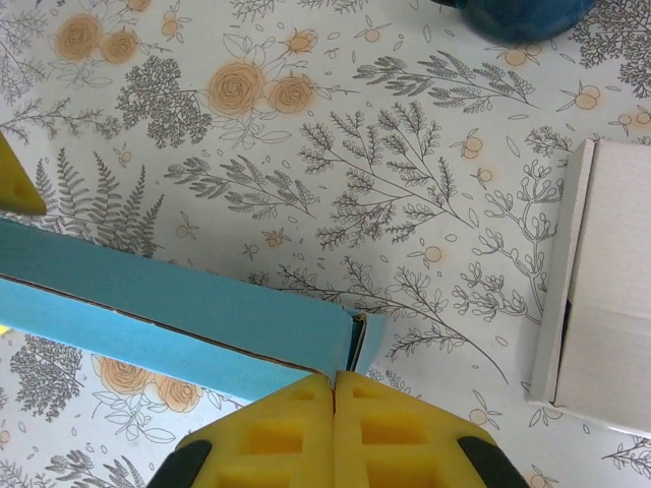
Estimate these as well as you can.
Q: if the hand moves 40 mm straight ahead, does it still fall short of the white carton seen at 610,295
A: Yes.
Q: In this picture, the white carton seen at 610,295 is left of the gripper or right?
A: right
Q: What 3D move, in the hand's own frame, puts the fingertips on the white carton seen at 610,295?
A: 128 mm right, 25 mm down, 81 mm forward.
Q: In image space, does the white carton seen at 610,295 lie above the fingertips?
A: Yes.
